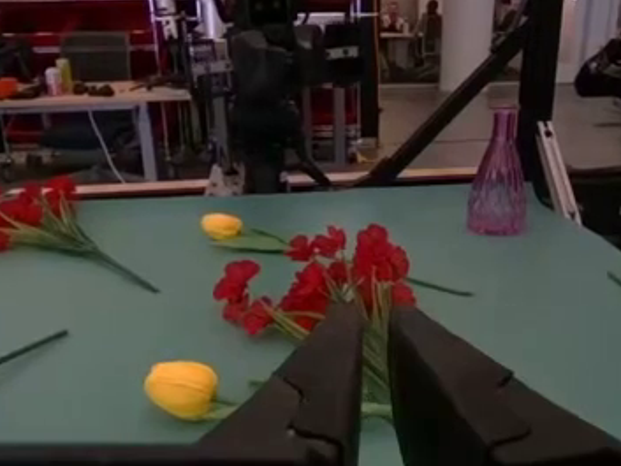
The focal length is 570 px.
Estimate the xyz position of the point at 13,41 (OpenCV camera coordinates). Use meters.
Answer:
(-1.788, -1.154, 3.462)

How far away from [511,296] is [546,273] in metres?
0.067

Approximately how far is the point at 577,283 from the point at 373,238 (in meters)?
0.206

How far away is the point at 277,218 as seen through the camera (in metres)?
0.703

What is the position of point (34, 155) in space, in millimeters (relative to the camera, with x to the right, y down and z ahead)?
(-2169, -609, 4529)

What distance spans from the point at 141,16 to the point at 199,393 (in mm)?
3945

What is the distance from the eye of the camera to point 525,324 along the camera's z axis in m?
0.469

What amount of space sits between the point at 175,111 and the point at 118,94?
0.733 meters

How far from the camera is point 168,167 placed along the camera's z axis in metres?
3.588

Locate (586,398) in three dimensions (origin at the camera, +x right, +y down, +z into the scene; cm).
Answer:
(18.8, 11.2, 37.9)

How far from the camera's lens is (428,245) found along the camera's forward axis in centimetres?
63.0

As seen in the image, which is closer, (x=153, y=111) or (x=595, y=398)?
(x=595, y=398)

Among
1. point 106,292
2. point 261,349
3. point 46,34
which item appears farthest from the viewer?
point 46,34

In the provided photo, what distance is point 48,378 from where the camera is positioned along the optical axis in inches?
16.51

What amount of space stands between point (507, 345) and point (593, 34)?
5561 mm

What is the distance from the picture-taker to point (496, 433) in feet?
0.197

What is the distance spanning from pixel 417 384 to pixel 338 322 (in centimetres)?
1.8

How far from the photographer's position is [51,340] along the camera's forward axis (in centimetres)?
46.9

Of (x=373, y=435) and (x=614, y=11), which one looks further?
(x=614, y=11)

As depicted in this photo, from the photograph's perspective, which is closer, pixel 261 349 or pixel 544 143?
pixel 261 349

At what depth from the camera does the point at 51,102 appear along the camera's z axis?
2749 mm

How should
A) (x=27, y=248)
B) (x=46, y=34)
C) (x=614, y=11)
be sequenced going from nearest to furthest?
(x=27, y=248) → (x=46, y=34) → (x=614, y=11)

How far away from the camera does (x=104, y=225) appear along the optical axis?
708 millimetres
